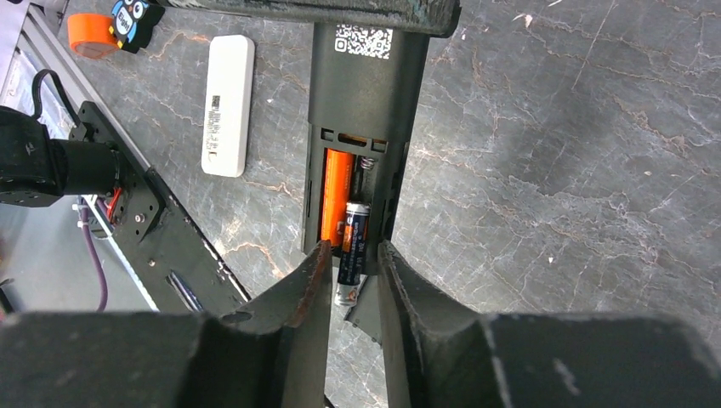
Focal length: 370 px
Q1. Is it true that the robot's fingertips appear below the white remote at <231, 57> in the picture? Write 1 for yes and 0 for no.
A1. 1

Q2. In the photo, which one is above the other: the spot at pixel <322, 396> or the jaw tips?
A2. the jaw tips

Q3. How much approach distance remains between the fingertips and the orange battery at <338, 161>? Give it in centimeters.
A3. 1.8 cm

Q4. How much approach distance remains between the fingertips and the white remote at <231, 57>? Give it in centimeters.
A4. 23.8 cm

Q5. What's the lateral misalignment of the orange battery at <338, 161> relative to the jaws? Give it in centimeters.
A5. left 0.6 cm

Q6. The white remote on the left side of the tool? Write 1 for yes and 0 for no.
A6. 1

